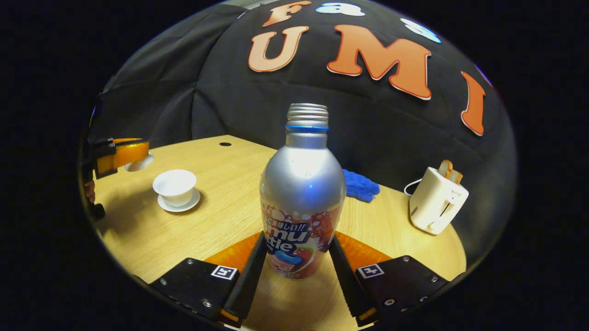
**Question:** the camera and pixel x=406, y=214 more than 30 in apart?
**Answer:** No.

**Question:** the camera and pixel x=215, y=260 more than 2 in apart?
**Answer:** Yes.

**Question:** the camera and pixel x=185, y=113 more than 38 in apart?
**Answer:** No.

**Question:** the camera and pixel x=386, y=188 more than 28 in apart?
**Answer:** No.

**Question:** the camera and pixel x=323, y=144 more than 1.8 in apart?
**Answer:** Yes.

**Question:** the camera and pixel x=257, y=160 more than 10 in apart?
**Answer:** Yes.

